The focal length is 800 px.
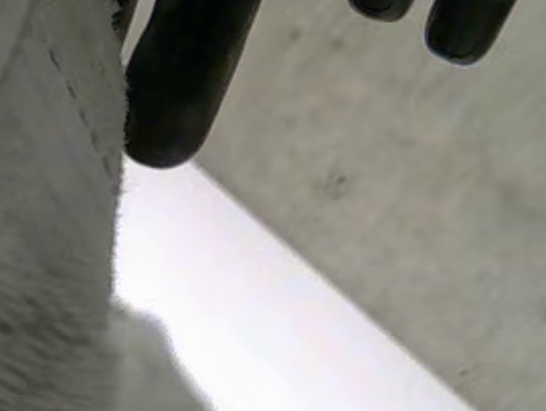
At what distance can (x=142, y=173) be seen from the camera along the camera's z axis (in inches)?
26.46

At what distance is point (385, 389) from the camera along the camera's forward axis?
632 mm

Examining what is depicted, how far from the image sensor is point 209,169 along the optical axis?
29.96 inches

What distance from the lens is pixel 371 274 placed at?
726 mm

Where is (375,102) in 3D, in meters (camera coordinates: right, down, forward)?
(0.084, -0.088, 0.704)

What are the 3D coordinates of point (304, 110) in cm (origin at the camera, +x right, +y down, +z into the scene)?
(2.6, -8.4, 72.5)

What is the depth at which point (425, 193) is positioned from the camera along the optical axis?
703 millimetres

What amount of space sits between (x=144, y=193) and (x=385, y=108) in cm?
21.9

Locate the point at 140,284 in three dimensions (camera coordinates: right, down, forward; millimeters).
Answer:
(-89, 53, 528)

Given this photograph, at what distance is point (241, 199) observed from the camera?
0.75m

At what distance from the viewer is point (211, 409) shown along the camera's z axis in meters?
0.44

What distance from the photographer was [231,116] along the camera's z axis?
74.6 cm

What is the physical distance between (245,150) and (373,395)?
0.839ft

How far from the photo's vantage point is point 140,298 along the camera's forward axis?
20.23 inches
